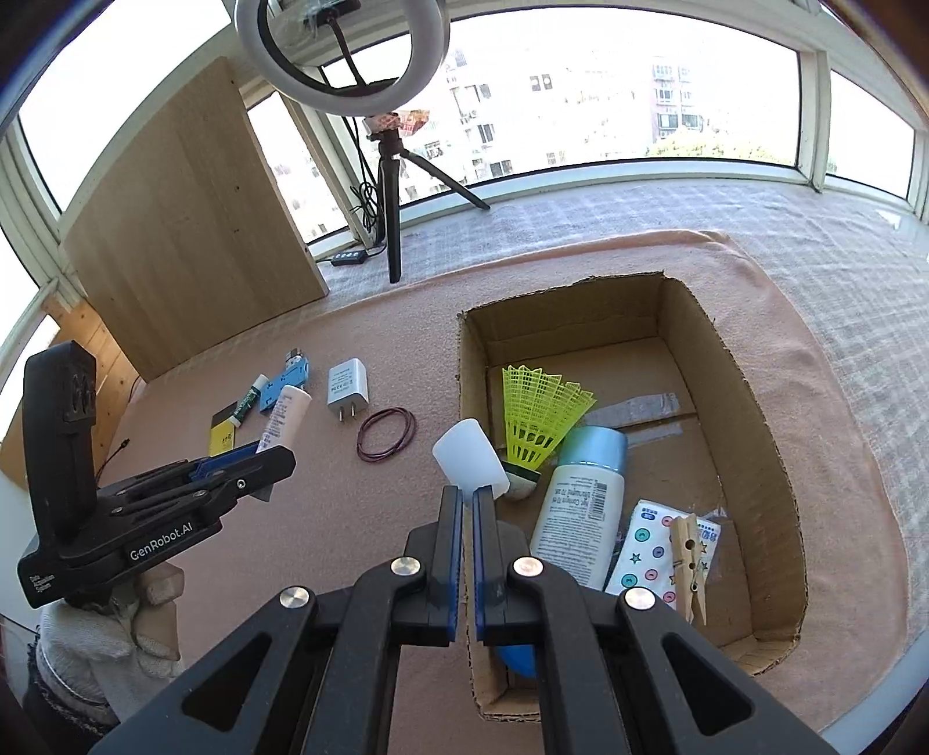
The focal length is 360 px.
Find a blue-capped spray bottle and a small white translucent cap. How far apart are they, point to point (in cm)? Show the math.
Blue-capped spray bottle: at (584, 500), depth: about 18.8 cm
Small white translucent cap: at (469, 456), depth: about 12.2 cm
Gap across the image: about 7.4 cm
Depth gap = 18.8 - 12.2 = 6.6 cm
Straight-line distance = sqrt(gap across the image^2 + depth gap^2) = sqrt(7.4^2 + 6.6^2) = 9.9 cm
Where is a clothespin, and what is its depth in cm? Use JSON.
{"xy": [688, 567], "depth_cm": 14.1}
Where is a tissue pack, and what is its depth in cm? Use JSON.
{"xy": [651, 546], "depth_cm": 15.9}
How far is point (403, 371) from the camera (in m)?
0.34
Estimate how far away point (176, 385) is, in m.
0.50
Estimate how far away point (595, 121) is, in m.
0.41
